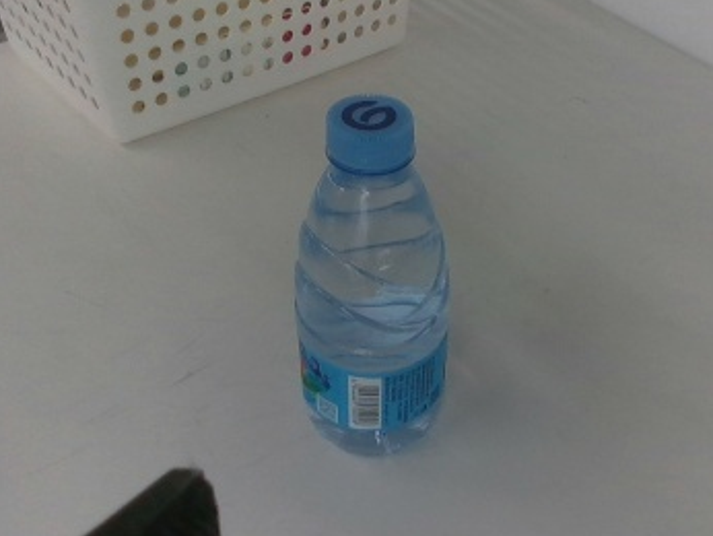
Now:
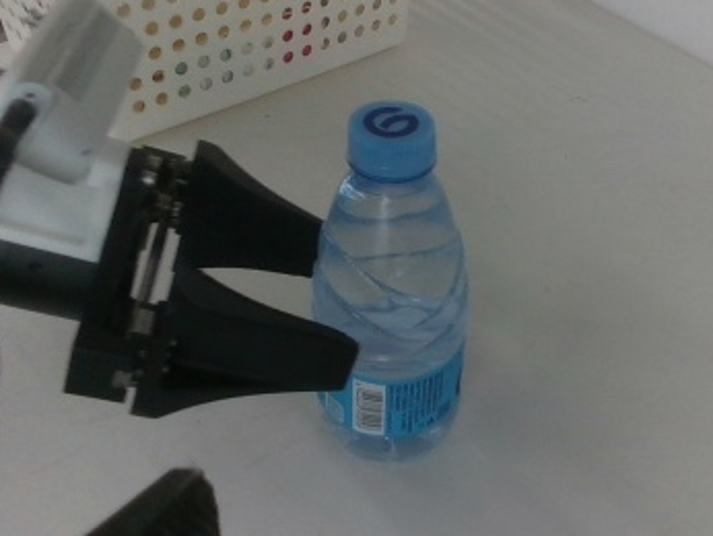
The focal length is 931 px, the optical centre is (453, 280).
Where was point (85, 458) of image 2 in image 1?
[85, 459]
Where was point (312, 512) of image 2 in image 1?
[311, 512]
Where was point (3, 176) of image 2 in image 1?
moved
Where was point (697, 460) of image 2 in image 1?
[696, 460]
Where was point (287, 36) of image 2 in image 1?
[287, 36]
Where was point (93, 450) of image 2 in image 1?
[93, 450]
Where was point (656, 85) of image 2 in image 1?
[656, 84]
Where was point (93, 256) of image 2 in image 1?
moved
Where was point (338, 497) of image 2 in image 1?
[338, 498]
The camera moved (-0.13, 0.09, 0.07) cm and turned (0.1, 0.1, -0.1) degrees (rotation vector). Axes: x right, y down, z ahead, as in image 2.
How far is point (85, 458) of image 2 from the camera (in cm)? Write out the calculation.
Same point in image 1: (85, 459)
Lens distortion: small
With the camera's turn undone = (85, 459) rotated by (-0.1, -0.1, 0.1) degrees = (83, 460)
Parallax in x = 83 - 85 = -2 px, too small to triangulate
Depth by eye: about 40.9 cm
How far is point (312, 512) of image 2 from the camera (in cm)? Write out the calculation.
Same point in image 1: (311, 512)
Lens distortion: small
With the camera's turn undone = (311, 512) rotated by (-0.1, -0.1, 0.1) degrees = (309, 514)
Parallax in x = 309 - 312 = -3 px, too small to triangulate
Depth by eye: about 39.8 cm
